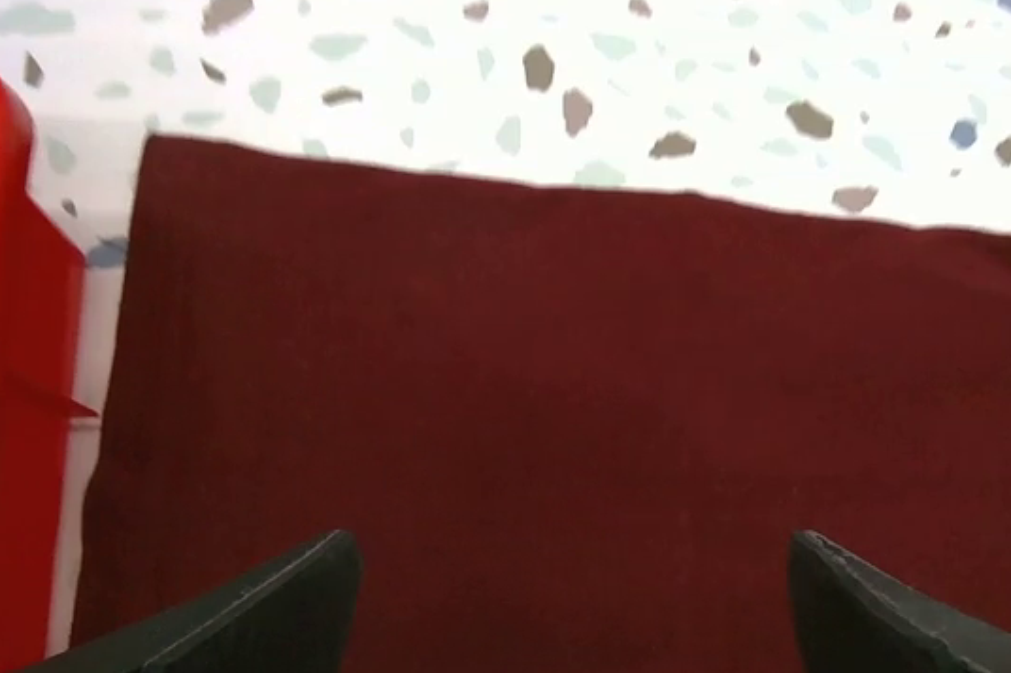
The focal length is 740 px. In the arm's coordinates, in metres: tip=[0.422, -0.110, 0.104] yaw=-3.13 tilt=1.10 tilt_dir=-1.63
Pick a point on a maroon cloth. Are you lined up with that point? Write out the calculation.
Maroon cloth: at (570, 406)
Spot straight below the gripper: (539, 574)
Gap right in the picture ≈ 0.009 m
Gap up in the picture ≈ 0.055 m
Picture right, in the arm's axes = (cos(yaw), sin(yaw)) = (cos(-3.13), sin(-3.13)) = (-1.000, -0.012)
Picture up, in the arm's axes = (-sin(yaw), cos(yaw)) = (0.012, -1.000)
Move = gap right × picture right + gap up × picture up = 0.009 × (-1.000, -0.012) + 0.055 × (0.012, -1.000) = (-0.008, -0.055) m
Goal = tip + move = (0.422, -0.110) + (-0.008, -0.055) = (0.414, -0.165) m
Length of the move = √((-0.008)² + (-0.055)²) = 0.056 m
Lined up (within 0.02 m)? 0.056 ≥ 0.02, so no
